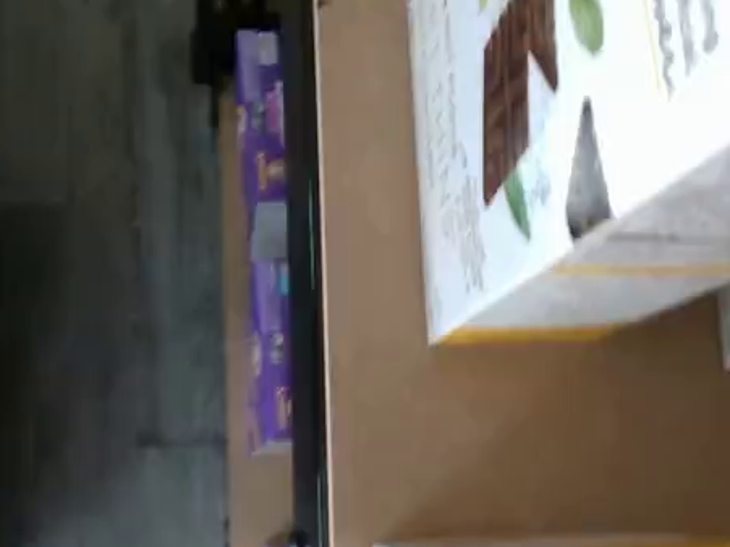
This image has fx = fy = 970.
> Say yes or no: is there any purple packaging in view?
Yes, there is purple packaging beside the black strip.
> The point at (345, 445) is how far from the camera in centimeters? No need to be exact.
27 centimeters
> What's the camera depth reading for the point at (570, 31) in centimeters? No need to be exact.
17 centimeters
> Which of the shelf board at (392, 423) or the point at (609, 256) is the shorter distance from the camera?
The point at (609, 256)
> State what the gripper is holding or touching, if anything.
No gripper is visible in the photo, and nothing can be seen being held.
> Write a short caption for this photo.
Packaged goods on brown shelves, seen sideways
